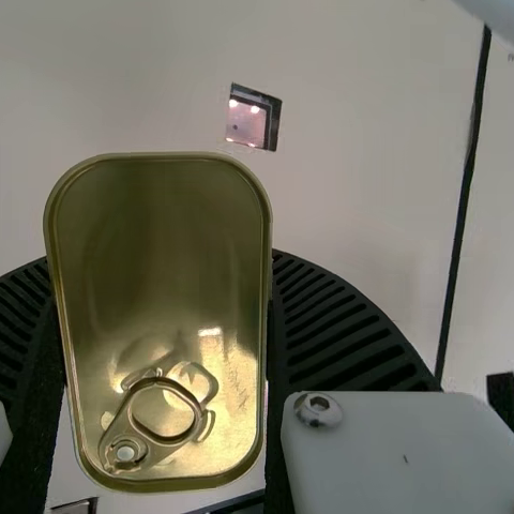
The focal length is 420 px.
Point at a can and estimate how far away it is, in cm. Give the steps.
Location: (157, 238)
Endpoints: (157, 153), (157, 492)
Apparent span = 492 - 153 = 339 px
Real span: about 9.1 cm
Distance from the camera = focal length * real span / apparent span = 420 * 9.1 / 339 = 11.3 cm
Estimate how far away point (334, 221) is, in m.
0.453
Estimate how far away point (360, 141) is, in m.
0.463
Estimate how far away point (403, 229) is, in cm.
52.1
